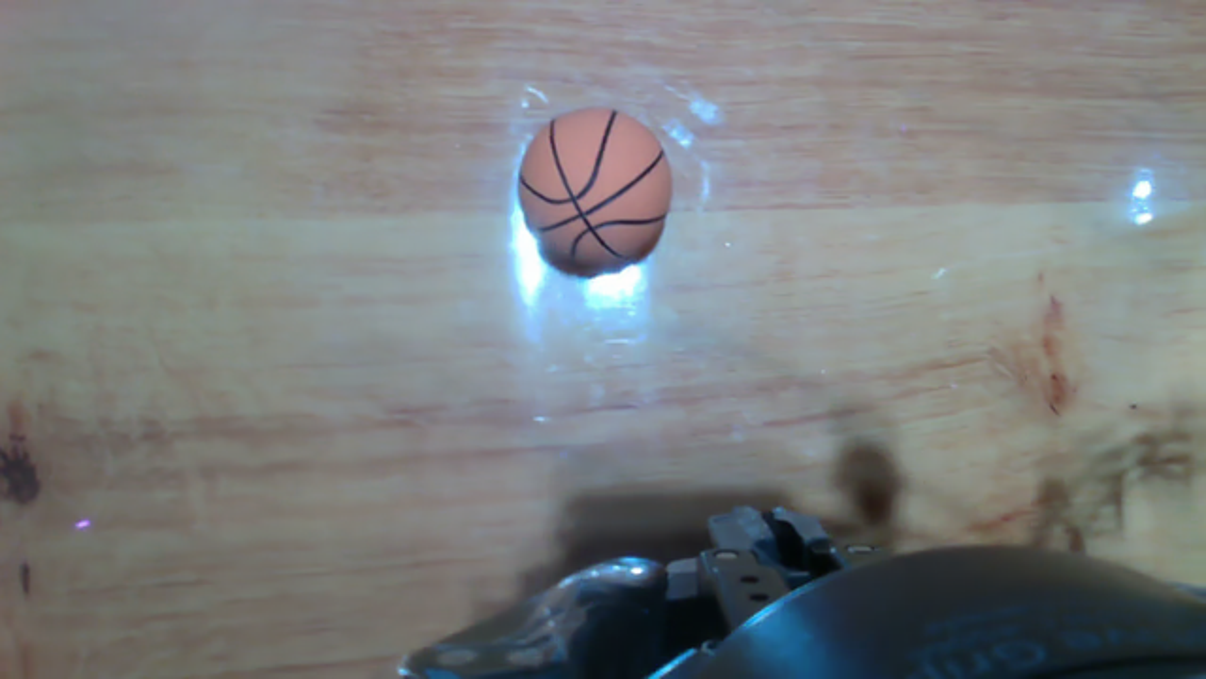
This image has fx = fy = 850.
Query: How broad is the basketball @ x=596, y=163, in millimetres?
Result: ~58 millimetres
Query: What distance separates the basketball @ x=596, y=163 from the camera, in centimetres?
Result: ~30.8 centimetres
